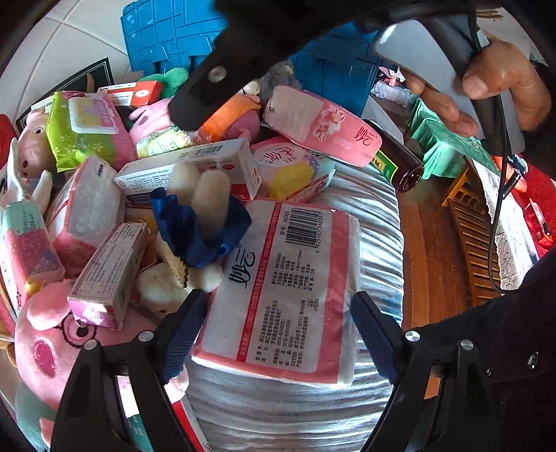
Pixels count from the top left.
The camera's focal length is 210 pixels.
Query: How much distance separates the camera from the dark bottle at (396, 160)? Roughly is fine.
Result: Looks like 21 cm.
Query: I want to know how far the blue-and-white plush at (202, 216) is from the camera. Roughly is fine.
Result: Its depth is about 10 cm.
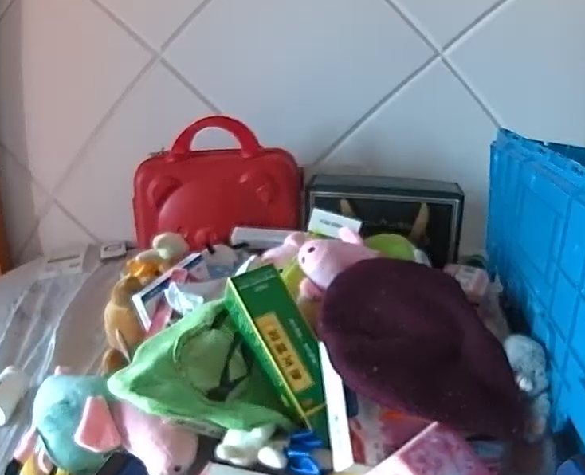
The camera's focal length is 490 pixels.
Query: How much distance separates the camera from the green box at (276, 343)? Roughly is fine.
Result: Looks like 46 cm.
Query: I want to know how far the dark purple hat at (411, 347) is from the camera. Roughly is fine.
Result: Its depth is about 42 cm.
